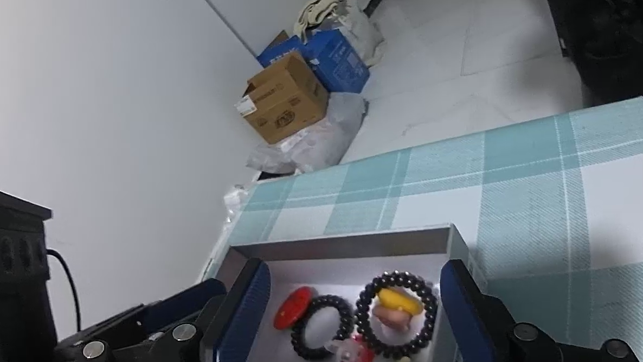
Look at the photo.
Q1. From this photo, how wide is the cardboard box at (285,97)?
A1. Somewhere near 0.287 meters.

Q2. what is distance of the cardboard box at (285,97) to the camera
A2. 1.083 meters or so.

